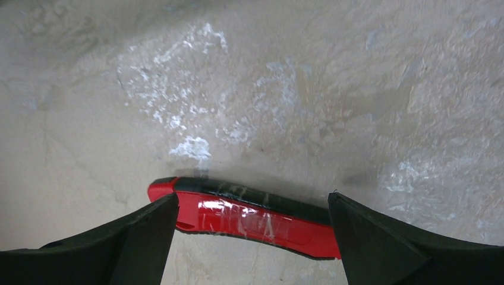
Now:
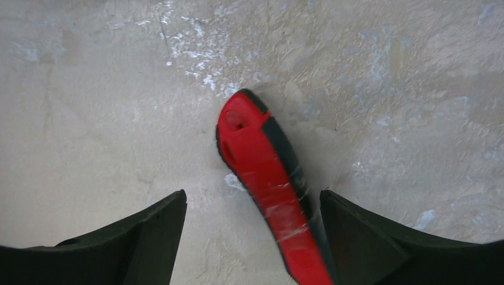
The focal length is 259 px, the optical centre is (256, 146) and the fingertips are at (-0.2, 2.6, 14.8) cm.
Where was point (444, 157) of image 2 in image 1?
[362, 169]
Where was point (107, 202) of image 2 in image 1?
[95, 219]
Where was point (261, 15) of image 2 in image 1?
[189, 59]
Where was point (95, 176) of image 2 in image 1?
[84, 198]
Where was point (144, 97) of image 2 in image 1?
[112, 132]
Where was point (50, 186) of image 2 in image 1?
[54, 208]
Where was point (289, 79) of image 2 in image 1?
[218, 109]
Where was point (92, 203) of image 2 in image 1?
[85, 221]
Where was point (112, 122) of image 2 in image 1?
[92, 153]
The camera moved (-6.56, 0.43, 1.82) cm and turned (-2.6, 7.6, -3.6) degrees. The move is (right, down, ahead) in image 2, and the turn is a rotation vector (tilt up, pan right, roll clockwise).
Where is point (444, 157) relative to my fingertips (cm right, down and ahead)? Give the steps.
Match in image 1: (362, 169)
Lens distortion: small
With the camera's turn undone = (362, 169) rotated by (2.6, -7.6, 3.6) degrees = (322, 162)
Parallax in x = 322 - 444 = -122 px
Pixels from centre = 322 - 256 = 66 px
Depth = (focal length * move right - pixels from centre * move ahead) / parallax = (259 * (-6.56) - 66 * 1.82) / (-122) = (-1699.04 - 120.12) / (-122) = -1819.16 / (-122) = 14.9 cm
Right of the camera ~ 11.0 cm
Down from the camera ~ 0.6 cm
From the fingertips = (right, down, depth) - fingertips = (11.0, 0.6, 14.9) - (-0.2, 2.6, 14.8) = (11.2, -2.0, 0.1) cm
Between the fingers? no
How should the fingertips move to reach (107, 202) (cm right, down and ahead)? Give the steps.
Match in image 1: (95, 219)
Lens distortion: small
With the camera's turn undone = (95, 219) rotated by (2.6, -7.6, 3.6) degrees = (41, 201)
Parallax in x = 41 - 107 = -66 px
Pixels from centre = 41 - 256 = -215 px
Depth = (focal length * move right - pixels from centre * move ahead) / parallax = (259 * (-6.56) - (-215) * 1.82) / (-66) = (-1699.04 - (-391.3)) / (-66) = -1307.74 / (-66) = 19.8 cm
Right of the camera ~ -11.6 cm
Down from the camera ~ 4.3 cm
From the fingertips = (right, down, depth) - fingertips = (-11.6, 4.3, 19.8) - (-0.2, 2.6, 14.8) = (-11.4, 1.7, 5.0) cm
Between the fingers? no
